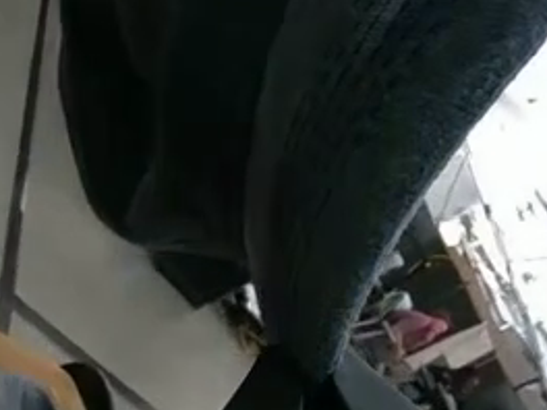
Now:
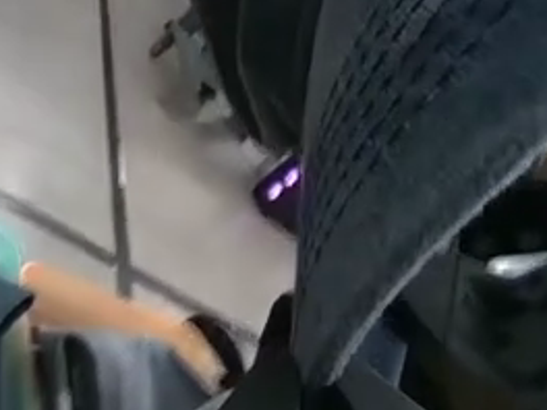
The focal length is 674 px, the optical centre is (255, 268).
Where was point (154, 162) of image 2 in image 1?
[58, 195]
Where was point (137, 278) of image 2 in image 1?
[18, 311]
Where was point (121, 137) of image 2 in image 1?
[30, 162]
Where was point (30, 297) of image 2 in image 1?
out of view
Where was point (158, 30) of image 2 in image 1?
hidden
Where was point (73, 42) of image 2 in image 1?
[1, 60]
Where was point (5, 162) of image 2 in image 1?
out of view
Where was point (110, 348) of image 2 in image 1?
out of view
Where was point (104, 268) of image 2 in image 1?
out of view
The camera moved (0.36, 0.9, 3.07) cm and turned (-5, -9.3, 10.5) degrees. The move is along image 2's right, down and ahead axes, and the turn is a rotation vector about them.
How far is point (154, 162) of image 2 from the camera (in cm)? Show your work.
Same point in image 1: (58, 195)
Lens distortion: small
With the camera's turn undone = (58, 195) rotated by (5, 9.3, -10.5) degrees = (155, 165)
Parallax in y = 165 - 162 = 3 px, too small to triangulate
Estimated depth ~ 292.2 cm
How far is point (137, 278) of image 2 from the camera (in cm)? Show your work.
Same point in image 1: (18, 311)
Lens distortion: small
With the camera's turn undone = (18, 311) rotated by (5, 9.3, -10.5) degrees = (141, 283)
Parallax in y = 283 - 278 = 5 px, too small to triangulate
Estimated depth ~ 231.5 cm
